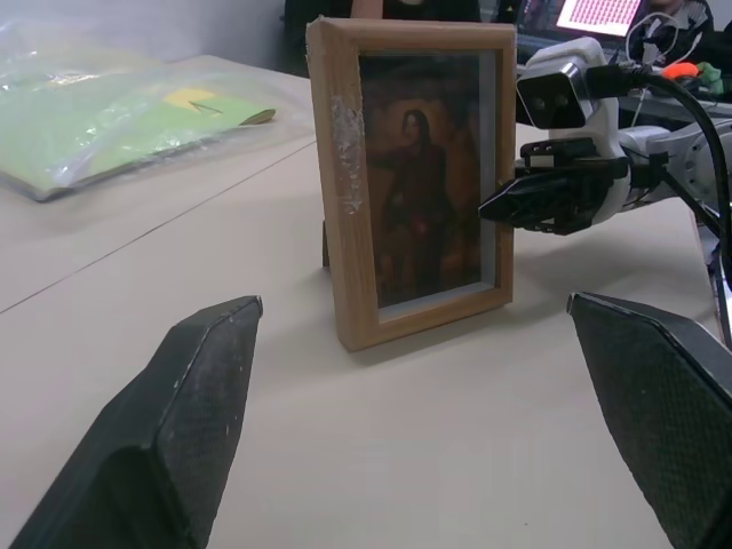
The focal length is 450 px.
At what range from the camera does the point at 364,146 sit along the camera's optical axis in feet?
0.751

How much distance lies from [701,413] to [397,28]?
0.213 metres

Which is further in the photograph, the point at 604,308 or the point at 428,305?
the point at 428,305

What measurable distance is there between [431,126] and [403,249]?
70 mm

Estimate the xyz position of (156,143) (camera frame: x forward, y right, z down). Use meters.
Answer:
(0.427, -0.200, -0.127)

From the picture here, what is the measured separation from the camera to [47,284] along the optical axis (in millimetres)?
287

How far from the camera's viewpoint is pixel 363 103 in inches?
8.85

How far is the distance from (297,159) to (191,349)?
0.432m

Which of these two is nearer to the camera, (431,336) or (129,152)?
(431,336)

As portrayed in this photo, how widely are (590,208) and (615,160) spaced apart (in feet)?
0.103

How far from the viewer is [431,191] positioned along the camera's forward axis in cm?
25.8

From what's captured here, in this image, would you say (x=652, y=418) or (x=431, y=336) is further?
(x=431, y=336)

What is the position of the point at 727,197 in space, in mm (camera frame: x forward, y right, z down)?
(274, 223, -49)

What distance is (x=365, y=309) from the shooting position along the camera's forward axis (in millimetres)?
248

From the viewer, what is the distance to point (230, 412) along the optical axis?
7.8cm

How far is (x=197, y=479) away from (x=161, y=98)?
0.549 m

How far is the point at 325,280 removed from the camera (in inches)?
12.10

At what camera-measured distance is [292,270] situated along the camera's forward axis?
0.314m

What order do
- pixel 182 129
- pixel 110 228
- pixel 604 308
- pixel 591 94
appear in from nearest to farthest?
pixel 604 308 → pixel 591 94 → pixel 110 228 → pixel 182 129

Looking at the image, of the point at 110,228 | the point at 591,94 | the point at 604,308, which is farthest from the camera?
the point at 110,228

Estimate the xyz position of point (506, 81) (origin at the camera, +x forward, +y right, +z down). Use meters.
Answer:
(0.252, 0.079, -0.109)

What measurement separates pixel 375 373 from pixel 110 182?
31.2 cm

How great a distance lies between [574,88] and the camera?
9.82 inches
